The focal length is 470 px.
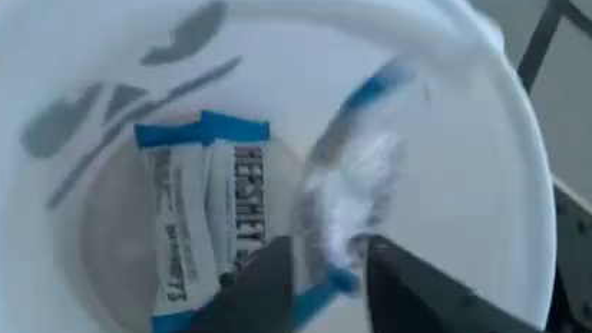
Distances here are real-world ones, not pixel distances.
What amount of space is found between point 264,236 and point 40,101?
0.113m

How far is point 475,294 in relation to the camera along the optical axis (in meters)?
0.075

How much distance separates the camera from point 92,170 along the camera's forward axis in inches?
7.68

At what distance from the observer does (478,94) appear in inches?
5.24

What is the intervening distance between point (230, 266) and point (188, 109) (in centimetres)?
7.0

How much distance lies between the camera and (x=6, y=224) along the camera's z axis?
110 mm

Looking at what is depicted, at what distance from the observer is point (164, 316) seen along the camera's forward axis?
191mm

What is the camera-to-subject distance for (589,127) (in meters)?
1.569

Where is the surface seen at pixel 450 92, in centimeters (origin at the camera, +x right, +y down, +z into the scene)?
(4.5, -2.2, 13.7)

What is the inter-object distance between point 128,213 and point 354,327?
0.118 metres

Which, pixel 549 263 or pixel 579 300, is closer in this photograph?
pixel 549 263

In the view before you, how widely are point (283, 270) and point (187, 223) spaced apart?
12.3 cm

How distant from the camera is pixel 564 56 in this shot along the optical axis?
1588mm

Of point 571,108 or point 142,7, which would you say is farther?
point 571,108

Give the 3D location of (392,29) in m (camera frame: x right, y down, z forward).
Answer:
(0.028, -0.040, 0.139)

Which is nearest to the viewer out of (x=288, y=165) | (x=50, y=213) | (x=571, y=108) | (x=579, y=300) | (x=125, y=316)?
(x=50, y=213)

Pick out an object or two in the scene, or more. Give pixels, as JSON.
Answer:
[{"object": "blurred blue-and-white bar", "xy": [351, 190]}]

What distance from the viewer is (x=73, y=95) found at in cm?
13.7
